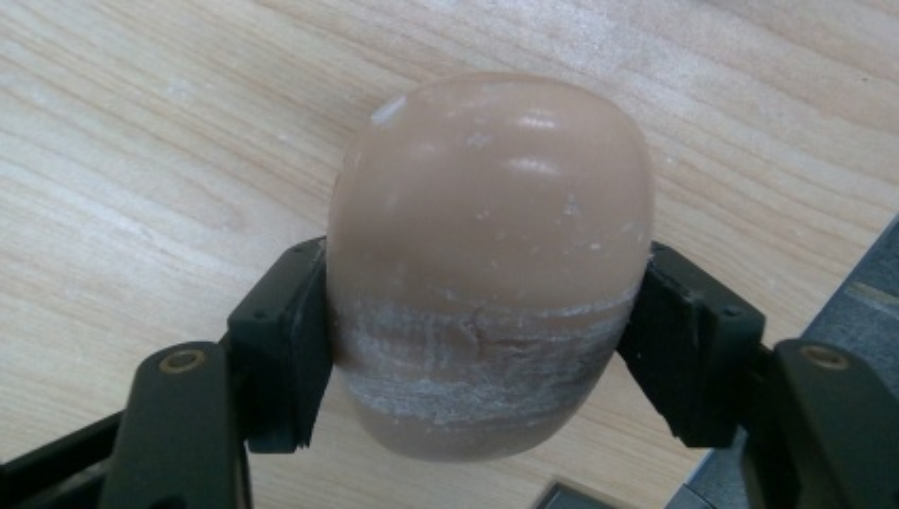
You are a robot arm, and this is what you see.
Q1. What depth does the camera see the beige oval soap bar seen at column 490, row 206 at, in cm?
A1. 7.0 cm

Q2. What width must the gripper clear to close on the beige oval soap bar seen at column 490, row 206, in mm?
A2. 55 mm

